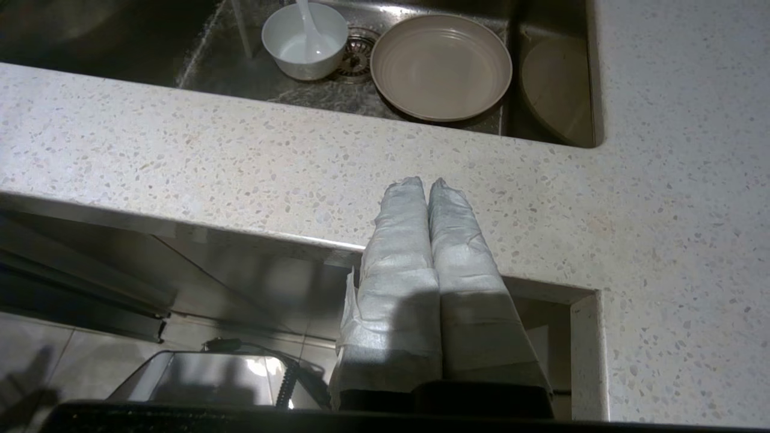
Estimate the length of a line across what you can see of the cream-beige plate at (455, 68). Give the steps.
Actual span ~ 19.7 cm
Endpoints: (371, 68), (512, 68)
Span in the image = 512 - 371 = 141 px
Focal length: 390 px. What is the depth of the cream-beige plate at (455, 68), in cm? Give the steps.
Distance from the camera = focal length * actual span / span in the image = 390 * 19.7 / 141 = 54.5 cm
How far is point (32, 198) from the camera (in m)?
0.249
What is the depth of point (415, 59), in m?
0.578
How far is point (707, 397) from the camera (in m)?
0.202
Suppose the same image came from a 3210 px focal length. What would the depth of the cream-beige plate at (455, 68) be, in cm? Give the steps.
Distance from the camera = focal length * actual span / span in the image = 3210 * 19.7 / 141 = 448.5 cm
